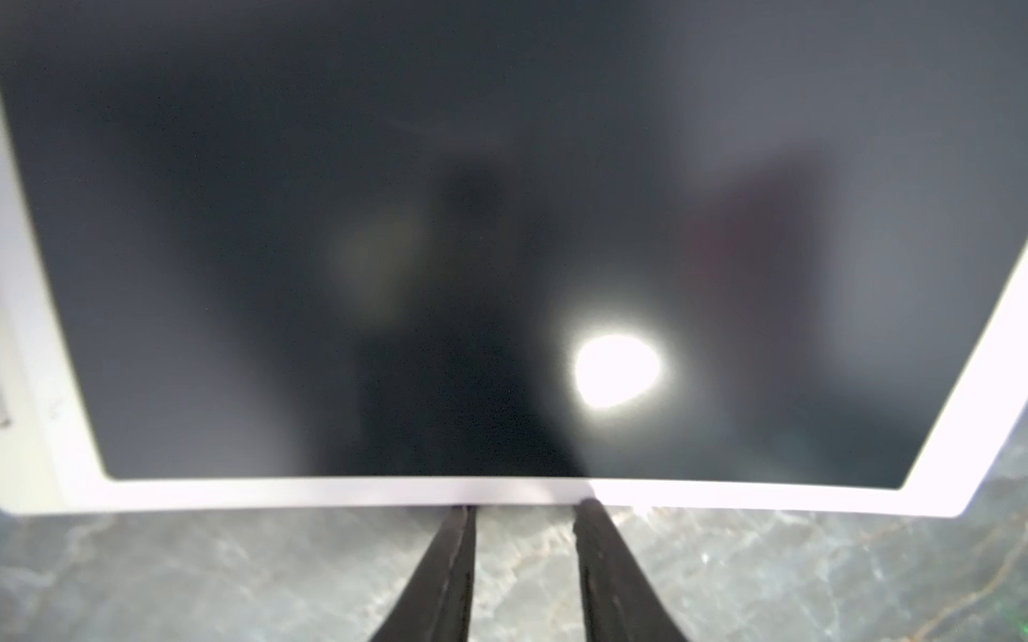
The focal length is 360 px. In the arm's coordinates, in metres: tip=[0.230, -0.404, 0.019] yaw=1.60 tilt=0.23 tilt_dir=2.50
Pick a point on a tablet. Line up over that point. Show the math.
Tablet: pixel (405, 250)
Where the gripper would land: (514, 512)
Error right in the picture ≈ -0.023 m
Error up in the picture ≈ 0.067 m
Picture right, in the arm's axes = (cos(yaw), sin(yaw)) = (cos(1.60), sin(1.60)) = (-0.029, 1.000)
Picture up, in the arm's axes = (-sin(yaw), cos(yaw)) = (-1.000, -0.029)
Move = error right × picture right + error up × picture up = -0.023 × (-0.029, 1.000) + 0.067 × (-1.000, -0.029) = (-0.066, -0.025) m
Target = tip + move = (0.230, -0.404) + (-0.066, -0.025) = (0.164, -0.429) m
Length of the move = √((-0.066)² + (-0.025)²) = 0.071 m
Lined up to begin with (within 0.02 m)? 0.071 ≥ 0.02, so no
